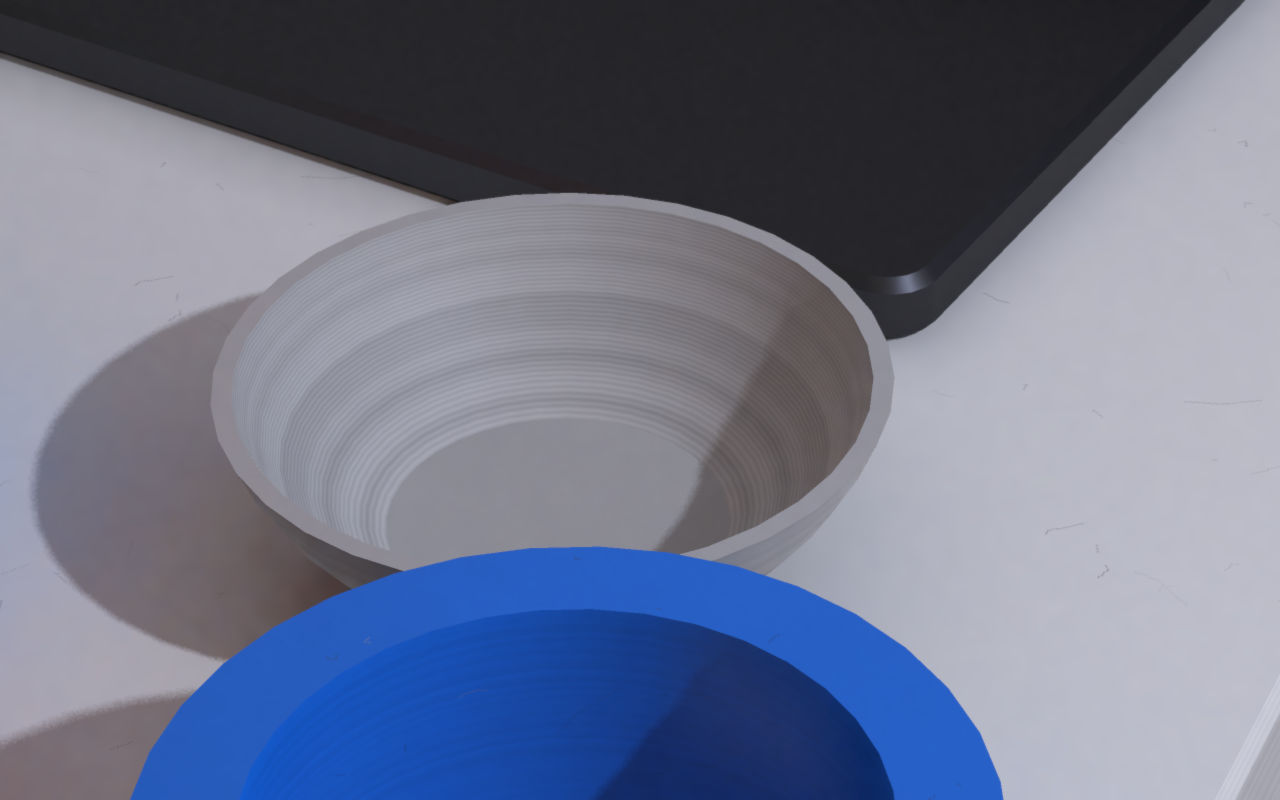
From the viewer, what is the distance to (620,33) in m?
0.620

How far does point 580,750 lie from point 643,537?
0.075m

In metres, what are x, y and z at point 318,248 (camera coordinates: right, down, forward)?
(-0.054, -0.025, 0.586)

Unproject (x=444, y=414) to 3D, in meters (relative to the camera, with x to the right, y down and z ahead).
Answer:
(-0.030, 0.002, 0.535)

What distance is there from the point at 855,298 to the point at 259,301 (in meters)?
0.089

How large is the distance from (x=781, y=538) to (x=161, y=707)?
91 mm

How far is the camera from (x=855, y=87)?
0.603 m

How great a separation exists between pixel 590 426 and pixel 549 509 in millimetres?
22

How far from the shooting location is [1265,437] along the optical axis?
538mm

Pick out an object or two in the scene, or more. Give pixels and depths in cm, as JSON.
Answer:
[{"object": "bowl", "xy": [552, 387], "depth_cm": 54.0}]

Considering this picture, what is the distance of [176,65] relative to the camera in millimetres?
615

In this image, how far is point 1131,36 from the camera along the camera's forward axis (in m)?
0.616

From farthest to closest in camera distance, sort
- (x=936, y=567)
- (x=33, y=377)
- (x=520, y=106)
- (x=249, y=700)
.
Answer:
(x=520, y=106), (x=33, y=377), (x=936, y=567), (x=249, y=700)

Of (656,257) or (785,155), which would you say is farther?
(785,155)

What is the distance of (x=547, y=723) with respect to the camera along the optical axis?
1.446 ft

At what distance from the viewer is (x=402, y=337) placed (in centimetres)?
53.5

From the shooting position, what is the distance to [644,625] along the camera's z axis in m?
0.430

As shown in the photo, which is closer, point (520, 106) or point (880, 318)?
point (880, 318)
